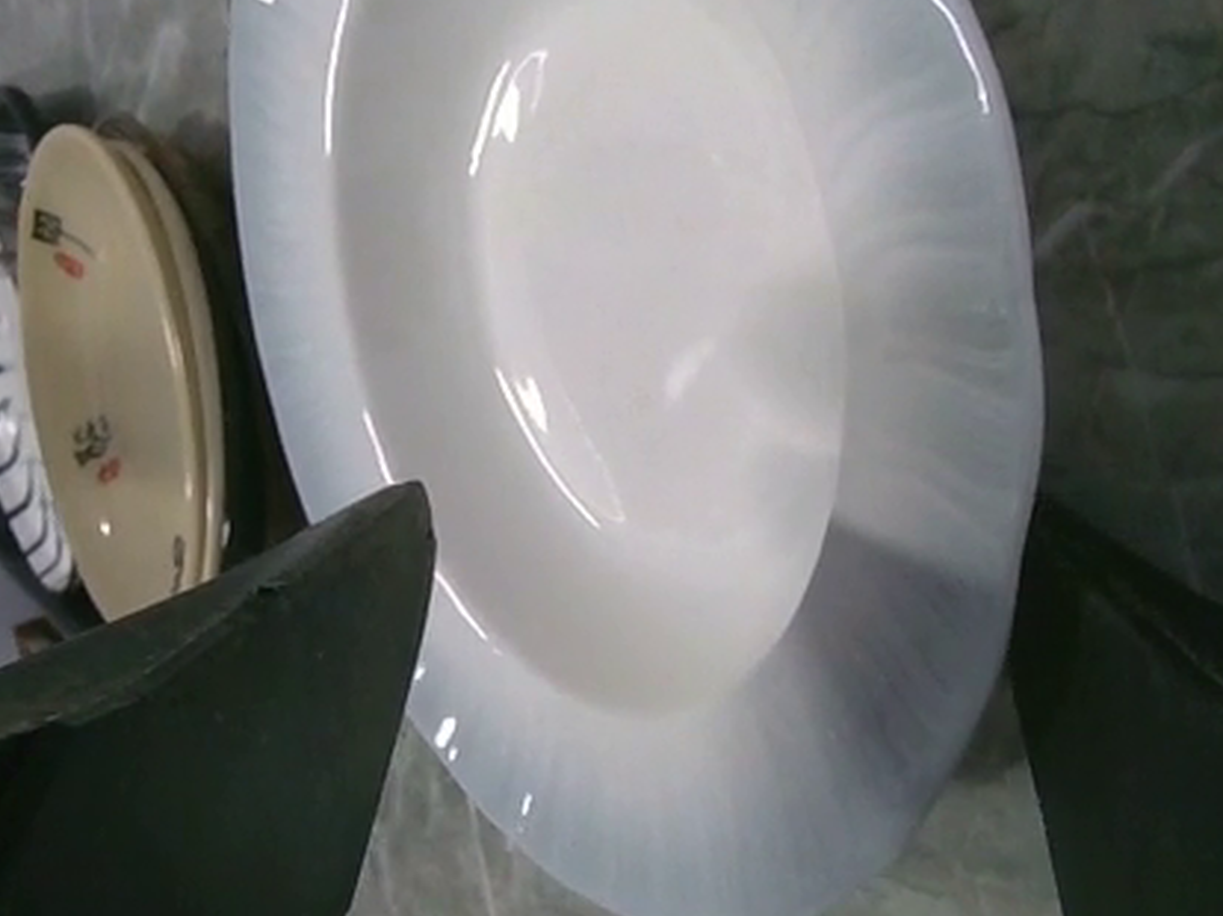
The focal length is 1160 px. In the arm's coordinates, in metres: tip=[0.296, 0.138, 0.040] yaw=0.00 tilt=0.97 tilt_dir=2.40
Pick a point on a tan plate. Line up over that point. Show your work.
Tan plate: pixel (107, 356)
Going straight down, the gripper lands at: (805, 482)
Error right in the picture ≈ -0.296 m
Error up in the picture ≈ -0.037 m (as if seen from straight overhead; perspective puts the point's pixel above the landing spot)
Picture right, in the arm's axes = (cos(yaw), sin(yaw)) = (cos(0.00), sin(0.00)) = (1.000, 0.000)
Picture up, in the arm's axes = (-sin(yaw), cos(yaw)) = (0.000, 1.000)
Move = error right × picture right + error up × picture up = -0.296 × (1.000, 0.000) + (-0.037) × (0.000, 1.000) = (-0.296, -0.037) m
Goal = tip + move = (0.296, 0.138) + (-0.296, -0.037) = (0.000, 0.101) m
Distance to move = √((-0.296)² + (-0.037)²) = 0.298 m
Lined up before the move (within 0.02 m)? 0.298 ≥ 0.02, so no
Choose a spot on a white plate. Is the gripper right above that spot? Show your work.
White plate: pixel (630, 184)
Going straight down, the gripper lands at: (805, 482)
Error right in the picture ≈ -0.041 m
Error up in the picture ≈ 0.037 m
Picture right, in the arm's axes = (cos(yaw), sin(yaw)) = (cos(0.00), sin(0.00)) = (1.000, 0.000)
Picture up, in the arm's axes = (-sin(yaw), cos(yaw)) = (0.000, 1.000)
Move = error right × picture right + error up × picture up = -0.041 × (1.000, 0.000) + 0.037 × (0.000, 1.000) = (-0.041, 0.037) m
Goal = tip + move = (0.296, 0.138) + (-0.041, 0.037) = (0.255, 0.175) m
Distance to move = √((-0.041)² + 0.037²) = 0.055 m
Lined up (within 0.02 m)? 0.055 ≥ 0.02, so no
